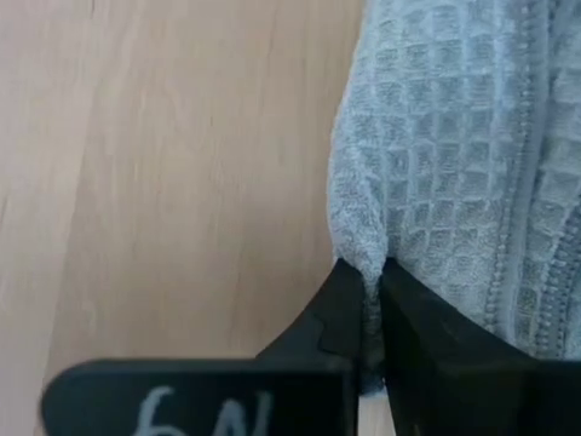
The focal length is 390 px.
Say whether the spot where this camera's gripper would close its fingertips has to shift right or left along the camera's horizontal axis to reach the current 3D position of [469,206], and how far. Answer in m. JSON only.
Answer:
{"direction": "right", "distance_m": 0.027}

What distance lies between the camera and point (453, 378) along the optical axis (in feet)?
0.150

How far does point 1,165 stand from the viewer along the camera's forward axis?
103mm

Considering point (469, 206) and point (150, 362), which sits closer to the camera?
point (150, 362)

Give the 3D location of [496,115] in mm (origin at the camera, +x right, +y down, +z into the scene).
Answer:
(54, -27, 98)

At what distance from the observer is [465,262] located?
10.0 centimetres

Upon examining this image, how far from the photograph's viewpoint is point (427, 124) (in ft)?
0.326

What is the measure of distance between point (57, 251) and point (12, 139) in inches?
1.18

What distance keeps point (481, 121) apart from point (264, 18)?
6.4 centimetres

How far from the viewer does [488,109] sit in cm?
9.8

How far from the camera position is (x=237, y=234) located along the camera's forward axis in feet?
0.346

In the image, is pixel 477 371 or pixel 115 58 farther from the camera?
pixel 115 58

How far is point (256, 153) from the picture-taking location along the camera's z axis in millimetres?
106

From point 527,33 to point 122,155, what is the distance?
11.0cm

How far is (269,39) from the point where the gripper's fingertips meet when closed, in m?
0.072

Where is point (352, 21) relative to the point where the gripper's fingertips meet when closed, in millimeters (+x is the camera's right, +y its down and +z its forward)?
(-2, -74, 2)

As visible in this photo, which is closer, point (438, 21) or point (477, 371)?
point (477, 371)

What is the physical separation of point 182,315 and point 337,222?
0.046m

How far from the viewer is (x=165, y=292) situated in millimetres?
104

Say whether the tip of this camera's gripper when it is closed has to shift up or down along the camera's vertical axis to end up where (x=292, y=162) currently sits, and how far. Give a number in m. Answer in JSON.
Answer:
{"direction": "up", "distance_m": 0.034}

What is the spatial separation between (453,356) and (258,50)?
0.090 meters

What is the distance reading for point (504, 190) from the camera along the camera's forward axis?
9.9 centimetres

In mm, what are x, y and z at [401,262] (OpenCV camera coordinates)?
(29, 12, 101)

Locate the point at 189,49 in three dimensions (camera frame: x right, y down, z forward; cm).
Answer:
(-2.7, -4.5, 10.7)
